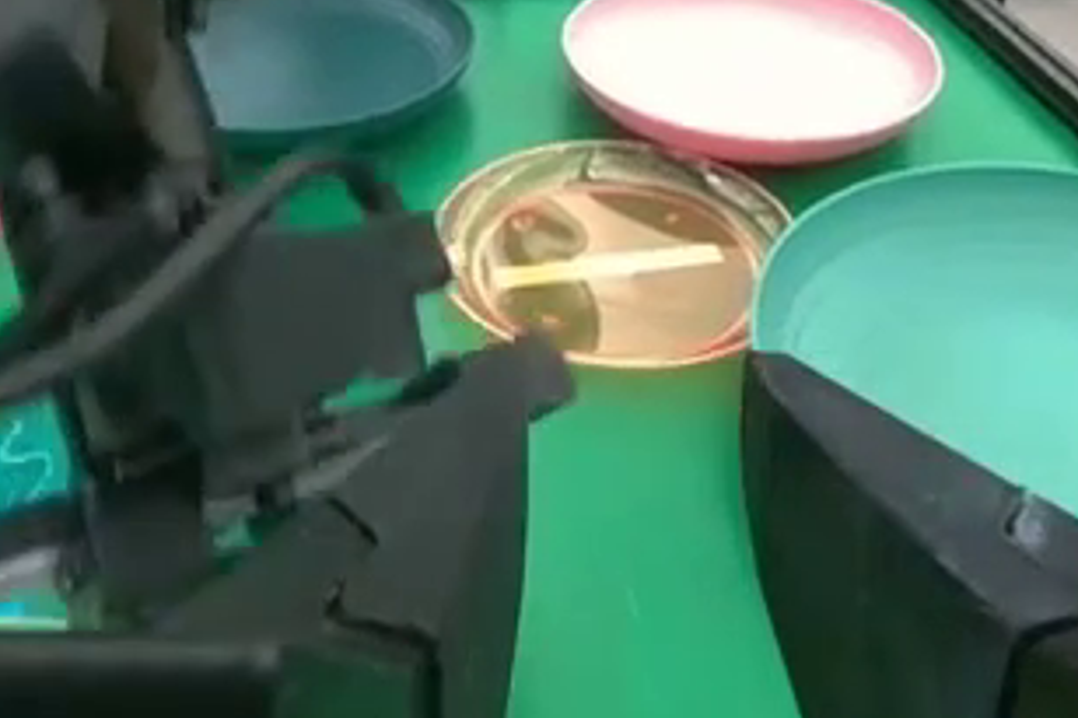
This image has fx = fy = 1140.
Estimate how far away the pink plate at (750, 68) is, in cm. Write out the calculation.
Physical span ≈ 19.0 cm
Edge pixels: (572, 66), (939, 66)
Apparent span = 939 - 572 = 367 px
Distance = focal length × physical span / apparent span = 1140 × 19.0 / 367 = 59.0 cm
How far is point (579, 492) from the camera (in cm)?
38.2
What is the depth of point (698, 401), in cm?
41.9
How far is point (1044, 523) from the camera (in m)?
0.071
